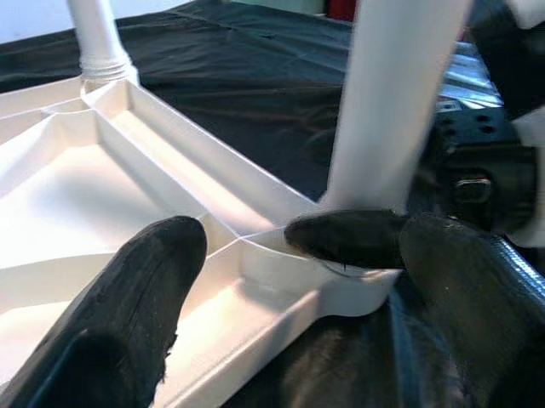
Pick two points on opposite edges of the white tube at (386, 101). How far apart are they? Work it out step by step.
True span ≈ 3.5 cm
Edges: (343, 94), (432, 110)
Apparent span = √((432 - 343)² + (110 - 94)²) = 90 px
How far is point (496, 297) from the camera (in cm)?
6.4
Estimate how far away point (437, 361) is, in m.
0.176
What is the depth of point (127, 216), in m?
0.223
